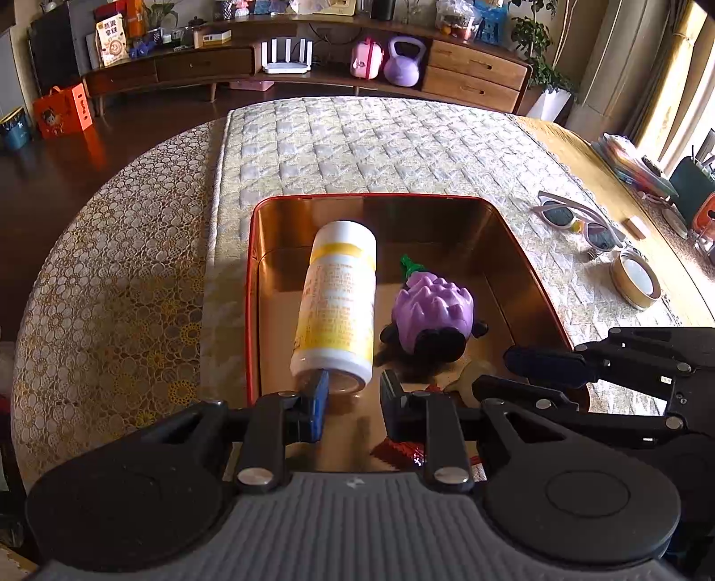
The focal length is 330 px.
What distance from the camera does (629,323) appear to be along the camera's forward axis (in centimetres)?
26.7

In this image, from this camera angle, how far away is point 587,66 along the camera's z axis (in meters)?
1.13

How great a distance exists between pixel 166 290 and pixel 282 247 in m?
0.10

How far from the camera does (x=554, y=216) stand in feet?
1.11

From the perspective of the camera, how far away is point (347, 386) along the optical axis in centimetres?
17.6

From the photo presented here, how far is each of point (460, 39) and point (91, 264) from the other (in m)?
1.75

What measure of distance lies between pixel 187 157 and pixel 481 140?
415mm

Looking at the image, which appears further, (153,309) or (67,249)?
(67,249)

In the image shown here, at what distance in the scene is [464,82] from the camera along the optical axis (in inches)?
51.53

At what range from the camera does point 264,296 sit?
9.27 inches

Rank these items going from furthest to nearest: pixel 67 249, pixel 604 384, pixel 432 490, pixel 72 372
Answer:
pixel 67 249, pixel 604 384, pixel 72 372, pixel 432 490

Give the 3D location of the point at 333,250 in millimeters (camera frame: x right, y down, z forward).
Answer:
(-13, -30, 205)

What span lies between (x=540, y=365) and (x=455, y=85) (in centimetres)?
162.3

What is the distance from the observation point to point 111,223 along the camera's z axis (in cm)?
27.7

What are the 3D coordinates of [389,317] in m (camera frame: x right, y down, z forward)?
(0.026, 0.014, 0.240)

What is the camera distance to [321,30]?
1335 millimetres

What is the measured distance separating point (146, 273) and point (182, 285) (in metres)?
0.04

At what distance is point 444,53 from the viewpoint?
1.21 metres

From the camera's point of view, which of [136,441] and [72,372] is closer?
[136,441]

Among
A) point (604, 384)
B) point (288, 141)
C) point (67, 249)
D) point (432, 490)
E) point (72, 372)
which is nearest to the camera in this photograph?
point (432, 490)

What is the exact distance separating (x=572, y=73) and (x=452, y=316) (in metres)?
1.98

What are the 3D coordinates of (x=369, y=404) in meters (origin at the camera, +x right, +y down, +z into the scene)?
(0.010, 0.065, 0.198)

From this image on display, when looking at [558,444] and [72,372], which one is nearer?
[558,444]
